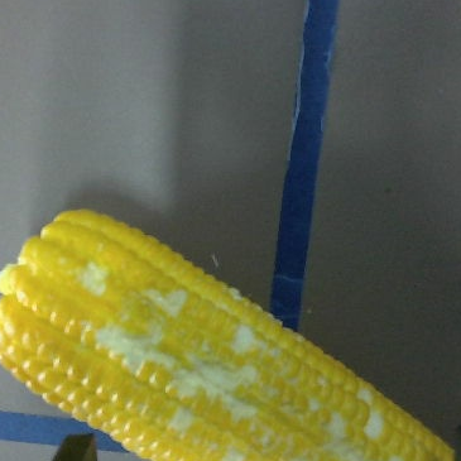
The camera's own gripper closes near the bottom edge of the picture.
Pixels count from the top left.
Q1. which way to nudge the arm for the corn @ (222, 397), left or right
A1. Left.

